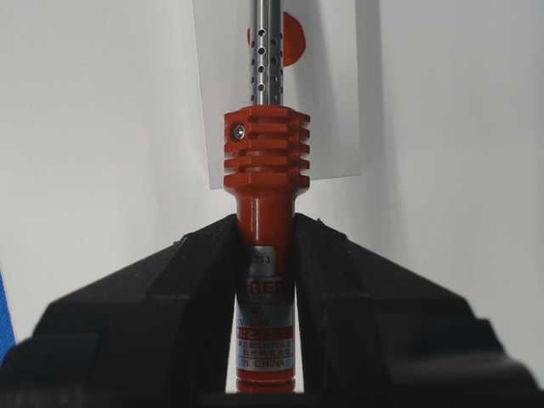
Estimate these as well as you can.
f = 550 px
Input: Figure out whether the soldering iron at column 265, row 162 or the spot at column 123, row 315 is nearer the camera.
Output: the spot at column 123, row 315
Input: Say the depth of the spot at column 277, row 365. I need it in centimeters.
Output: around 14.6 centimeters
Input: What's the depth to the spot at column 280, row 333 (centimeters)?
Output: around 14.7 centimeters
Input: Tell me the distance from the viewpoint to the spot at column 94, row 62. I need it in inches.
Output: around 7.9 inches
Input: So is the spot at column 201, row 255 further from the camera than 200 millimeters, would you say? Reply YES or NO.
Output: NO
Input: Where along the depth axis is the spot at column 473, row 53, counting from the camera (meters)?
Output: around 0.212 meters
